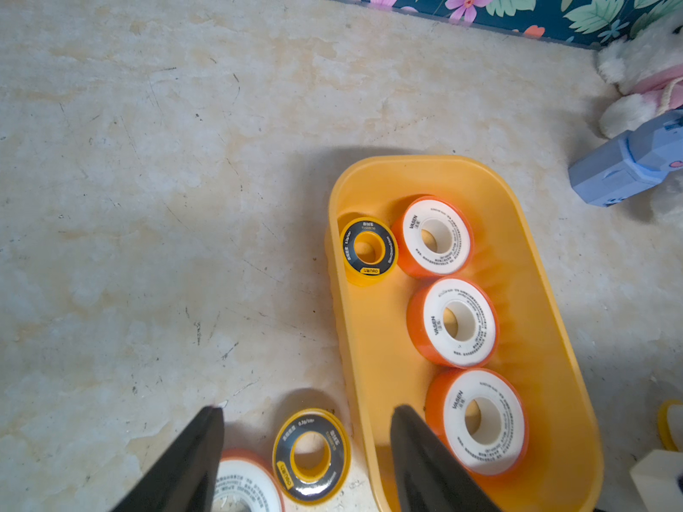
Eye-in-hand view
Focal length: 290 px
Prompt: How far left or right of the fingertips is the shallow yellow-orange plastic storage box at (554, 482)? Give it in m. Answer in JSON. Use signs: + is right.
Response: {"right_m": 0.158}

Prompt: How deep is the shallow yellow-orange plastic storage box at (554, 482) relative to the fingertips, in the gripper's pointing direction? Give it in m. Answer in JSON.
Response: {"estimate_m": 0.042}

